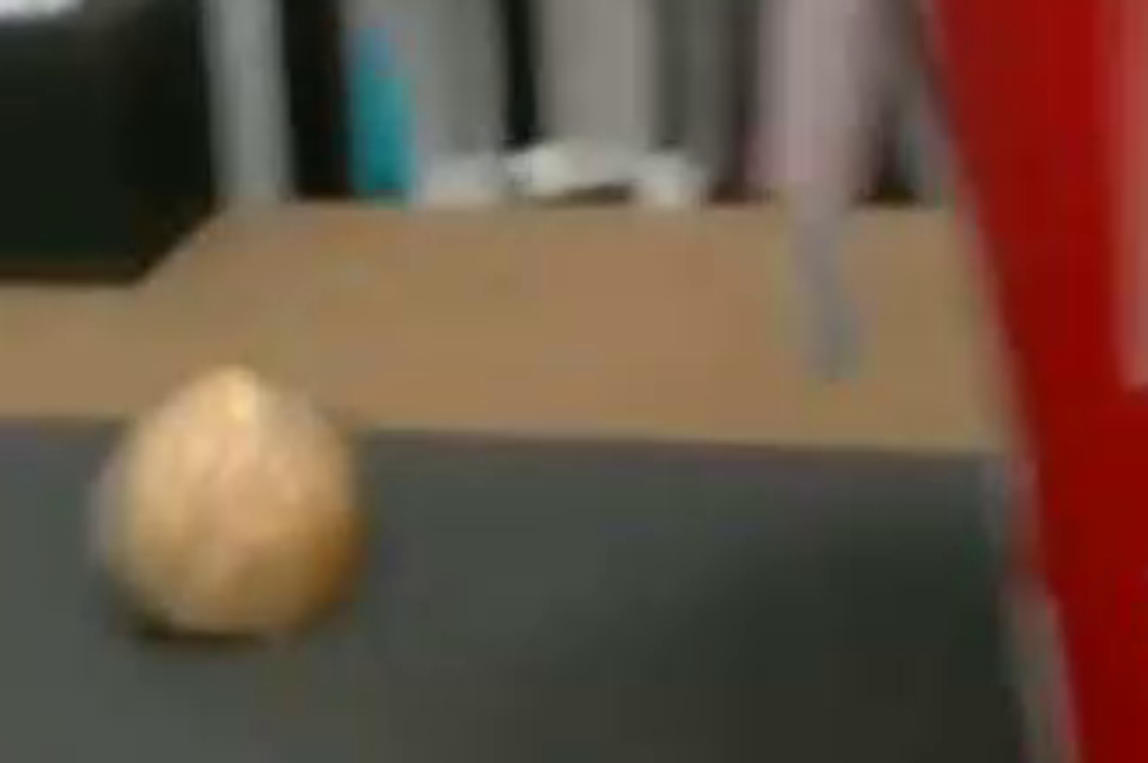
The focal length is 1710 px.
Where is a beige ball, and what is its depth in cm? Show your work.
Location: (232, 530)
Endpoints: (99, 504), (358, 504)
Size in the image = 358 − 99 = 259 px
Real size ≈ 8.3 cm
Distance from the camera = focal length × real size ÷ size in the image = 1710 × 8.3 ÷ 259 = 54.8 cm
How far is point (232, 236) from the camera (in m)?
0.879
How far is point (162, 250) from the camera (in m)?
0.854
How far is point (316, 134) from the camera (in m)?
1.079
